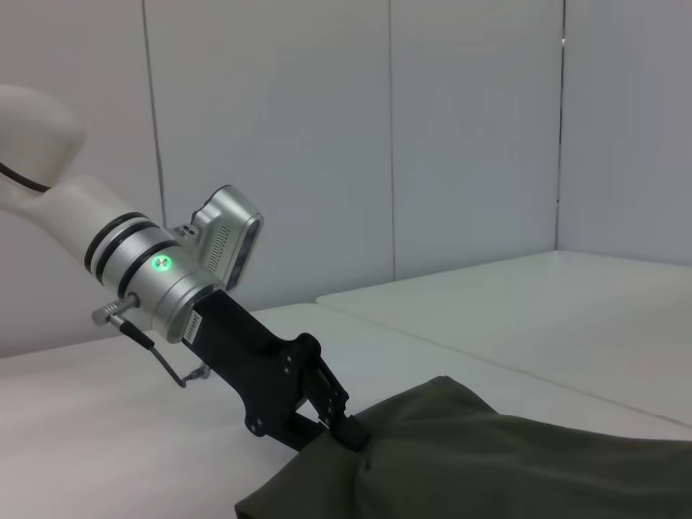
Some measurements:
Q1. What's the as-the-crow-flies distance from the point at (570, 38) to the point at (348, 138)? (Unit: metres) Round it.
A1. 0.51

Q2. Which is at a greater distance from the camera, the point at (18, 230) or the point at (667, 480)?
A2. point at (18, 230)

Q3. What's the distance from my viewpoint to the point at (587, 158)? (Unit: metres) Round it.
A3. 1.25

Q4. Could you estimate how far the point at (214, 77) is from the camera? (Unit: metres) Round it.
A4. 0.90

